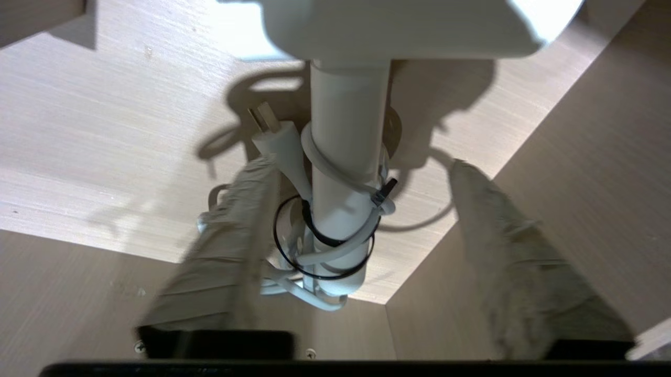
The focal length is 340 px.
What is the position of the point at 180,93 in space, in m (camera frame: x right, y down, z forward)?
(-0.087, -0.051, 0.183)

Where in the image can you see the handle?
[344, 114]

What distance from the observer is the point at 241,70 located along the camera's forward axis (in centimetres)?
18.0

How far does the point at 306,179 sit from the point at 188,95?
7.8 centimetres

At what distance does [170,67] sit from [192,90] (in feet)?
0.05

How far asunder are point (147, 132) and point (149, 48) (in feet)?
0.17

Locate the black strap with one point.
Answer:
(314, 235)

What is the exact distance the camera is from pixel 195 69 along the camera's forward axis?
17.6cm

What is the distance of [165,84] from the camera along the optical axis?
179 millimetres

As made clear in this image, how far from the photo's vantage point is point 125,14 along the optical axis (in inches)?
6.20

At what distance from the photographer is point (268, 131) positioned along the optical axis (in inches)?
7.16

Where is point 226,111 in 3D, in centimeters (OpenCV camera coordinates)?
(-6.5, -4.3, 19.2)

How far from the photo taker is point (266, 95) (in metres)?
0.19

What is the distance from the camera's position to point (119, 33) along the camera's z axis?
0.16 metres

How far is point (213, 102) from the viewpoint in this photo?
0.617 ft
